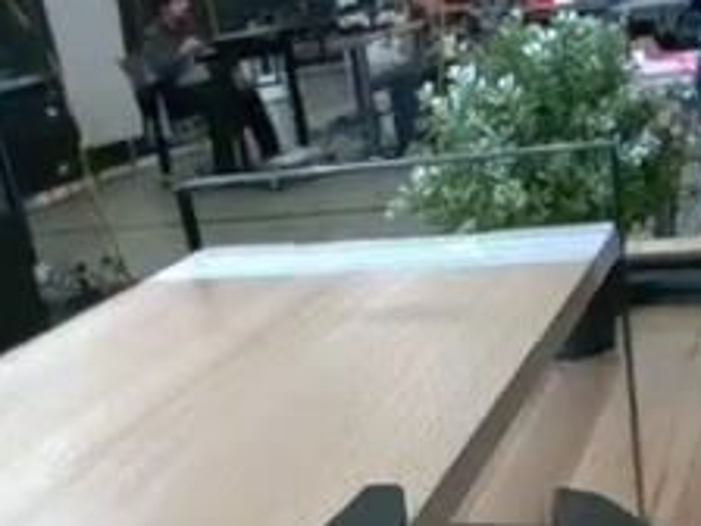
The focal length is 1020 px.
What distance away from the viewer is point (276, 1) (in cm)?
411.9

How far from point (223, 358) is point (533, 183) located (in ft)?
1.007

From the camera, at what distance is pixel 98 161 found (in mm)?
4248

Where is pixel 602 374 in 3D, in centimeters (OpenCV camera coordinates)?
(15.5, 6.9, 61.2)

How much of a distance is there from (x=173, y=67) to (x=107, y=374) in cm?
397.5

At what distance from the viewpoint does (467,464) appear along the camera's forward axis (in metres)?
0.225

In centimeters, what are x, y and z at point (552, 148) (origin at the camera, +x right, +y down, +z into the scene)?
(11.6, -6.4, 58.5)

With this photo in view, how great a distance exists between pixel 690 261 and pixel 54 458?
591mm

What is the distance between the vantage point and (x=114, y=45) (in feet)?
13.810

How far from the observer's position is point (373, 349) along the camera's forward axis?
31.1 centimetres

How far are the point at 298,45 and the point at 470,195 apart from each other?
11.604ft

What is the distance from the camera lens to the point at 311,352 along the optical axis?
1.047 ft

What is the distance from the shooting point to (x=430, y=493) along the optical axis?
0.208m

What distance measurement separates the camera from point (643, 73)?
62.1 centimetres

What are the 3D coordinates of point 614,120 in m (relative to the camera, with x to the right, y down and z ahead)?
(0.155, -0.082, 0.597)

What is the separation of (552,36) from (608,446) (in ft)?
0.802

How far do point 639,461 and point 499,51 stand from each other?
10.23 inches

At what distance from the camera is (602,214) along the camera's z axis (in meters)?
0.597
